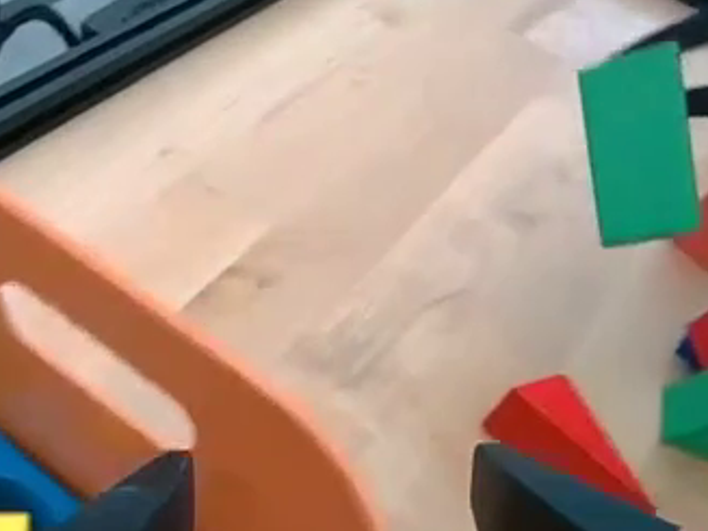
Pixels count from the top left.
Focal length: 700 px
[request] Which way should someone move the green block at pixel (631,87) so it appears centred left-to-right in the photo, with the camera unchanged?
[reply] left
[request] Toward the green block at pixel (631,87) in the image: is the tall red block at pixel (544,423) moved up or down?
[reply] up
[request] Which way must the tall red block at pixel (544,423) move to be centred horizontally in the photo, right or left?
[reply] left
